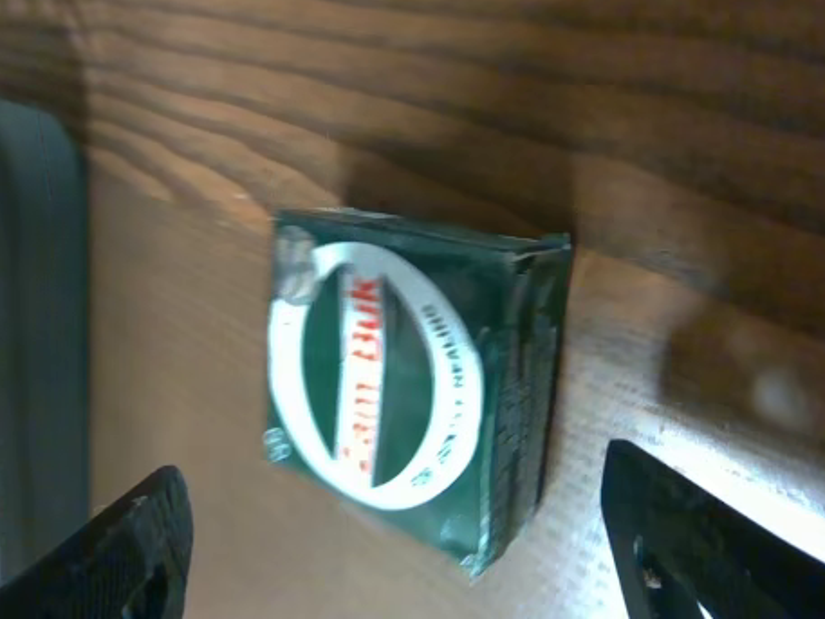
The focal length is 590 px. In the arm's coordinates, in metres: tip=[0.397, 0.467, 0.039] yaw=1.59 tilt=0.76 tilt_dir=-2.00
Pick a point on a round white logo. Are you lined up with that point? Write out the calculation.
Round white logo: pixel (444, 453)
Going straight down, the gripper lands at: (448, 466)
Error right in the picture: about -0.001 m
Error up in the picture: about 0.002 m
Picture right, in the arm's axes = (cos(yaw), sin(yaw)) = (cos(1.59), sin(1.59)) = (-0.019, 1.000)
Picture up, in the arm's axes = (-sin(yaw), cos(yaw)) = (-1.000, -0.019)
Move = error right * picture right + error up * picture up = -0.001 * (-0.019, 1.000) + 0.002 * (-1.000, -0.019) = (-0.002, -0.001) m
New position = tip + move = (0.397, 0.467) + (-0.002, -0.001) = (0.395, 0.466) m
Distance to move = sqrt((-0.002)^2 + (-0.001)^2) = 0.002 m
Lined up (within 0.02 m)? 0.002 < 0.02, so yes
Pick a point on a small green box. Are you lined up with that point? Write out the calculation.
Small green box: pixel (416, 322)
Going straight down, the gripper lands at: (448, 466)
Error right in the picture: about -0.006 m
Error up in the picture: about 0.027 m
Picture right, in the arm's axes = (cos(yaw), sin(yaw)) = (cos(1.59), sin(1.59)) = (-0.019, 1.000)
Picture up, in the arm's axes = (-sin(yaw), cos(yaw)) = (-1.000, -0.019)
Move = error right * picture right + error up * picture up = -0.006 * (-0.019, 1.000) + 0.027 * (-1.000, -0.019) = (-0.027, -0.007) m
New position = tip + move = (0.397, 0.467) + (-0.027, -0.007) = (0.370, 0.460) m
Distance to move = sqrt((-0.027)^2 + (-0.007)^2) = 0.028 m
Lined up (within 0.02 m)? 0.028 >= 0.02, so no
